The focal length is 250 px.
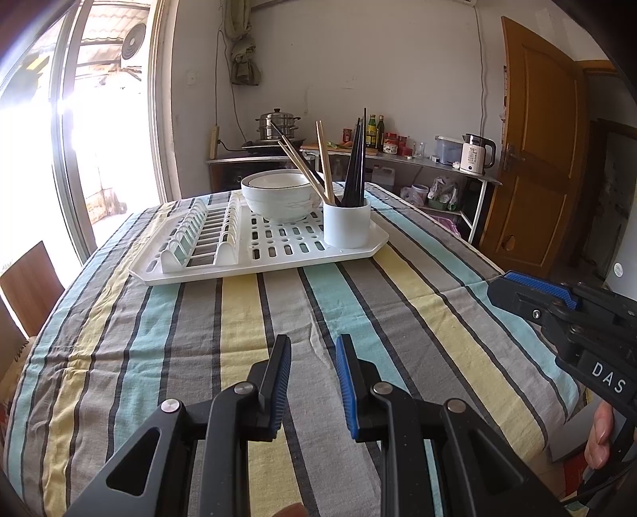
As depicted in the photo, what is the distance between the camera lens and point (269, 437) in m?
0.066

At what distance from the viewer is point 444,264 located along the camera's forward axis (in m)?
0.334

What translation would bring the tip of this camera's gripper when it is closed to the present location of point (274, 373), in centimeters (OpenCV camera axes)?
(-1.6, 0.3, -3.9)

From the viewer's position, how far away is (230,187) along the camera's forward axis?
1.589 m

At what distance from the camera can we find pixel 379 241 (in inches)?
13.75

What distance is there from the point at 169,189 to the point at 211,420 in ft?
5.174

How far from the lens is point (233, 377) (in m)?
0.183

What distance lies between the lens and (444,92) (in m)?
1.150

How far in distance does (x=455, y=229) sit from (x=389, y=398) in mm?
1637

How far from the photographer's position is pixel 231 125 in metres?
1.467

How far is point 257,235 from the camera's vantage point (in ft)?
1.283

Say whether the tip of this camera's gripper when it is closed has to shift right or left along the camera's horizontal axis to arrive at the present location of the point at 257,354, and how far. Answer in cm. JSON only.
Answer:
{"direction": "left", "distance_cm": 5.1}

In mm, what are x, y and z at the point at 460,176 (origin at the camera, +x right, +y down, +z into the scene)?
(1002, -708, 1369)

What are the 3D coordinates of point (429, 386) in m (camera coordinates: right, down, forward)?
(0.097, 0.091, 0.177)

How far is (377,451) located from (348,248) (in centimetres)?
25.9

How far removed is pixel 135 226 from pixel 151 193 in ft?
3.591

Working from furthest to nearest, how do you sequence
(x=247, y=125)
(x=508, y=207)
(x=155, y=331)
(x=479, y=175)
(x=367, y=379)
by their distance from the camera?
(x=247, y=125) → (x=508, y=207) → (x=479, y=175) → (x=155, y=331) → (x=367, y=379)

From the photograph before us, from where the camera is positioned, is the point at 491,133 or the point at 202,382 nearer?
the point at 202,382

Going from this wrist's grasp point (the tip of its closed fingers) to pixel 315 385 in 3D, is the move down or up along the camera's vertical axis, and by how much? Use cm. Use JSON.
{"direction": "down", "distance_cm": 5.0}

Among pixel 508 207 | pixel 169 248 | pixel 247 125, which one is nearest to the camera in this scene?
pixel 169 248

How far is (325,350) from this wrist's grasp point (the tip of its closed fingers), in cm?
8.5

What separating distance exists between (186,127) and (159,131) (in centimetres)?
17.2

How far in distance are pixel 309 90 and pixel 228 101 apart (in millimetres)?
591

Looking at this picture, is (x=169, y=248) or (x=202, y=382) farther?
(x=169, y=248)

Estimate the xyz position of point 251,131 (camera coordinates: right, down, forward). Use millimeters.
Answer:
(-511, -1168, 1640)

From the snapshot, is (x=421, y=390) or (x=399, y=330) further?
(x=399, y=330)

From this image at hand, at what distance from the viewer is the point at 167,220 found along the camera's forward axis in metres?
0.448
